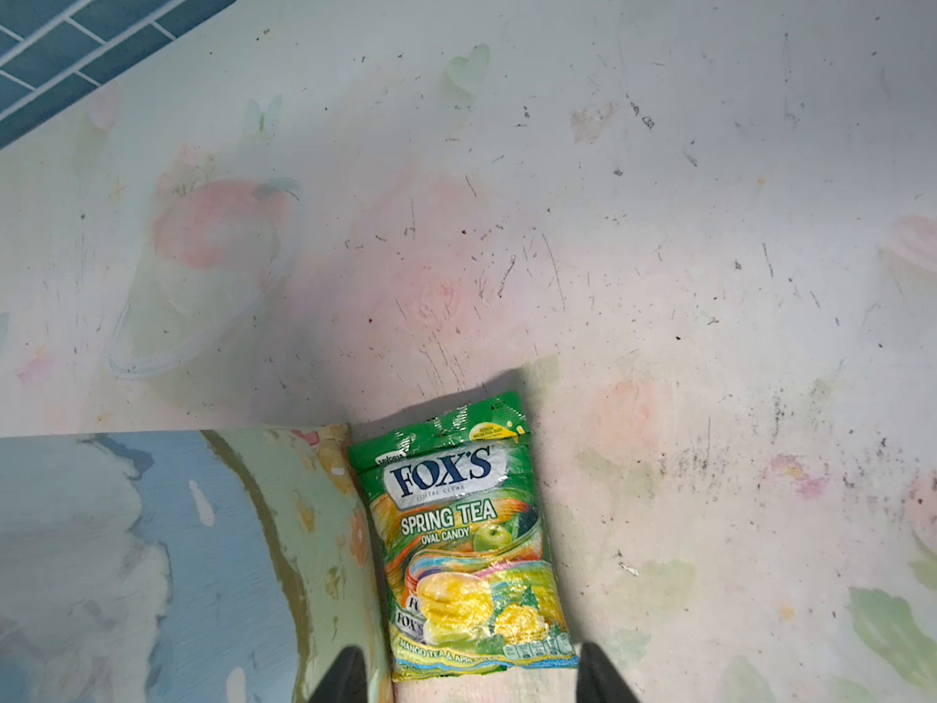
left/right shift for the green chip bag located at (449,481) - 0.6 cm to the left
the green chip bag approach depth from the fingertips - 19.1 cm
